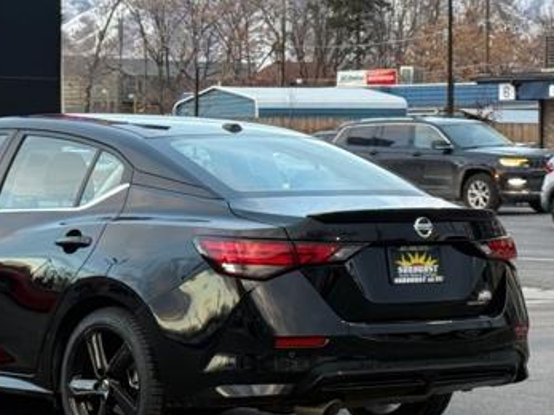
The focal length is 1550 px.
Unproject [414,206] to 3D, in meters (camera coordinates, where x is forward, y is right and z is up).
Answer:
(6.88, 0.61, 0.00)

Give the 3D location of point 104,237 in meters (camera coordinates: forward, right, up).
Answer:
(6.98, -0.78, -0.13)

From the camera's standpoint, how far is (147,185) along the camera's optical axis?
703 centimetres

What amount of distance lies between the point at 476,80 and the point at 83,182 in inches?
2200

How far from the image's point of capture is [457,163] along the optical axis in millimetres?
30047

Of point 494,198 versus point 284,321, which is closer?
point 284,321

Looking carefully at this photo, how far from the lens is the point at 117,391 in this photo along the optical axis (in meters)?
6.84

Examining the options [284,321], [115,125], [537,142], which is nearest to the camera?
[284,321]

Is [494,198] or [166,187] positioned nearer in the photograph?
[166,187]

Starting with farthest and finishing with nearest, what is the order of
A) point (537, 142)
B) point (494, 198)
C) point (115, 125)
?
point (537, 142) → point (494, 198) → point (115, 125)

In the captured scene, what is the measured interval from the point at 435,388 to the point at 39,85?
12.3m

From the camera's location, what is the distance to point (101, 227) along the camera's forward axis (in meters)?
7.04

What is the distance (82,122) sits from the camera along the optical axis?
7669 mm

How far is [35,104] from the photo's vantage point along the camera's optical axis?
18.4 m

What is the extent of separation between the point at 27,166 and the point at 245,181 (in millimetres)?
1246

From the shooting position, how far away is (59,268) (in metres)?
7.09

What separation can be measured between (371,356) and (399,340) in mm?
161

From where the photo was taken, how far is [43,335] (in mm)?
7152

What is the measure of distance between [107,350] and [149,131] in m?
1.14

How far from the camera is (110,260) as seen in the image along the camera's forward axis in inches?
270

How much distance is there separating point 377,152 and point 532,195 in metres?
3.23

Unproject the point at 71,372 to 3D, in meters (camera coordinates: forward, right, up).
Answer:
(7.04, -0.94, -0.75)
